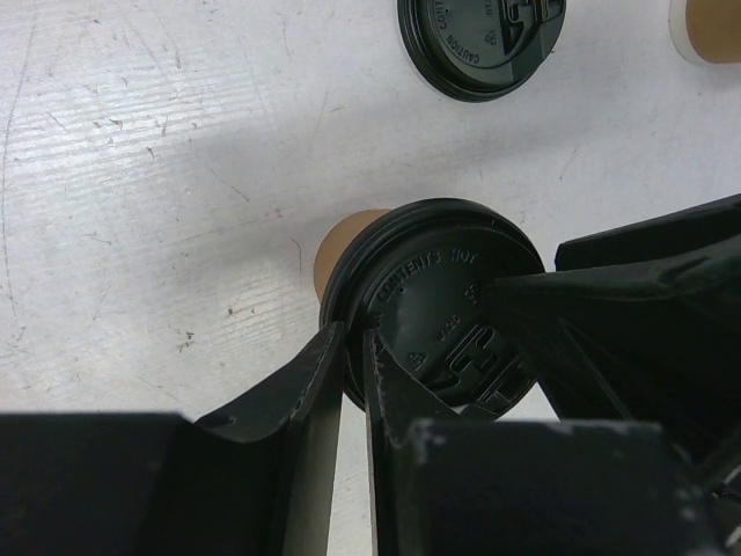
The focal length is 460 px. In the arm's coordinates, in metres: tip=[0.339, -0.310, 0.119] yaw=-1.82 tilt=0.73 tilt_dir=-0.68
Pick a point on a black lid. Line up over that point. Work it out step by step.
Black lid: pixel (477, 49)
Where the gripper would land: (350, 333)
Error right in the picture: about 0.092 m
Error up in the picture: about 0.112 m
Picture right, in the arm's axes = (cos(yaw), sin(yaw)) = (cos(-1.82), sin(-1.82)) = (-0.247, -0.969)
Picture up, in the arm's axes = (-sin(yaw), cos(yaw)) = (0.969, -0.247)
Move = error right * picture right + error up * picture up = 0.092 * (-0.247, -0.969) + 0.112 * (0.969, -0.247) = (0.086, -0.117) m
New position = tip + move = (0.339, -0.310) + (0.086, -0.117) = (0.425, -0.427) m
Length of the move = sqrt(0.086^2 + (-0.117)^2) = 0.145 m
Already lined up (within 0.02 m)? 0.145 >= 0.02, so no
